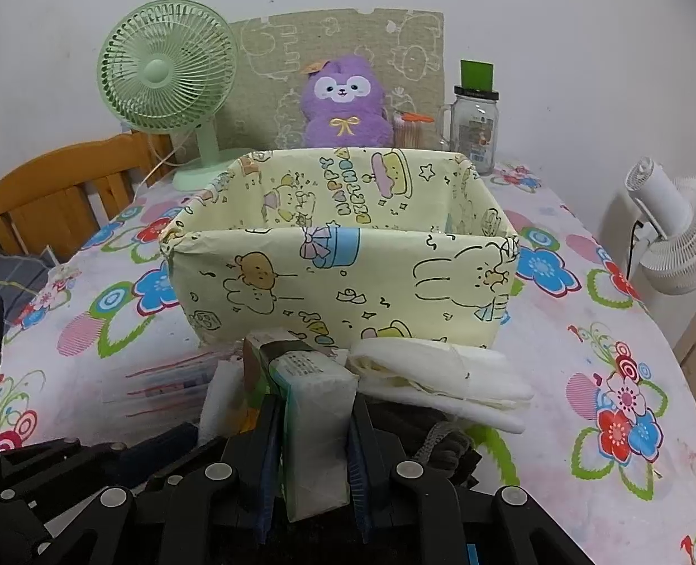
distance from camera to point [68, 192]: 64.9 centimetres
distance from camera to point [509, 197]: 44.0 centimetres
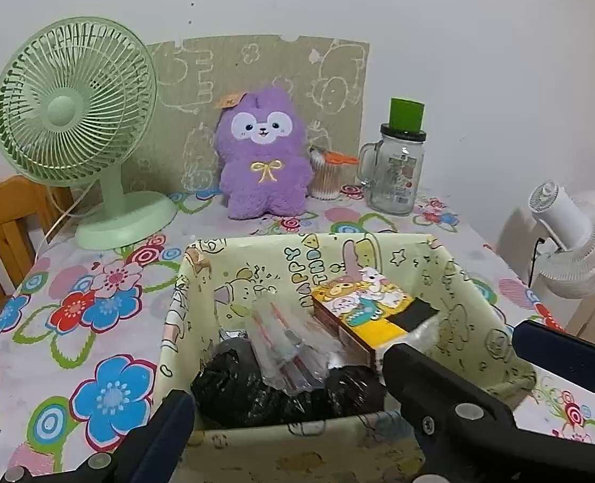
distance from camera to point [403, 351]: 9.6 centimetres
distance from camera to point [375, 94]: 55.3 centimetres
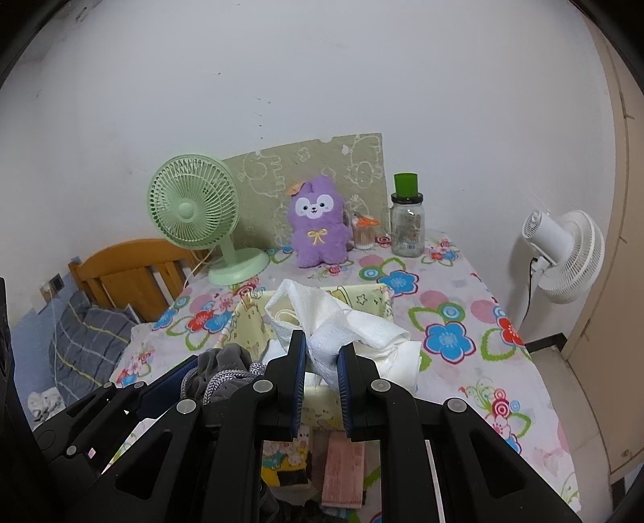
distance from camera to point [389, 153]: 55.4 centimetres
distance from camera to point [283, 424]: 6.5 centimetres
